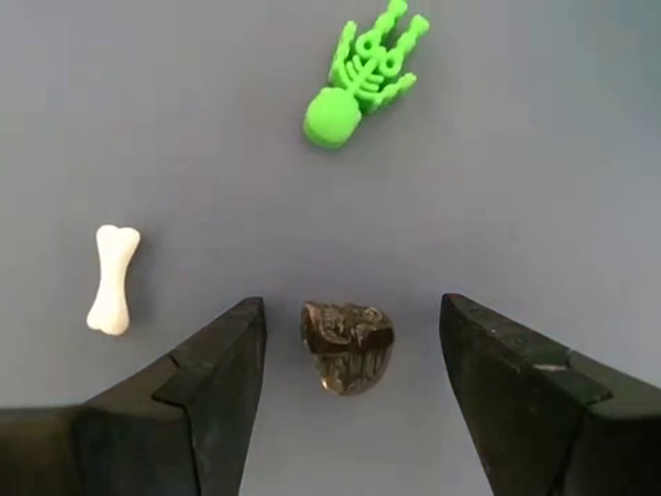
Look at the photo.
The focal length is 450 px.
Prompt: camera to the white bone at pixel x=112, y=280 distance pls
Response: 9.9 centimetres

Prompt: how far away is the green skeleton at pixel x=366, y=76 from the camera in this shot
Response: 9.6 centimetres

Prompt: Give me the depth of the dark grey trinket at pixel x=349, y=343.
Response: 9.9 centimetres

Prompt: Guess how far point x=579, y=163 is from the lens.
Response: 11.4 centimetres

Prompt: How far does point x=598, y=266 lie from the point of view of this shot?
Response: 11.7 centimetres

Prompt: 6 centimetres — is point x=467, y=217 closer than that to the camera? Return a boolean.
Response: False

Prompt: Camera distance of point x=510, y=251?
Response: 11.3 centimetres

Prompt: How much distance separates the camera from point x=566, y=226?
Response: 11.5 centimetres

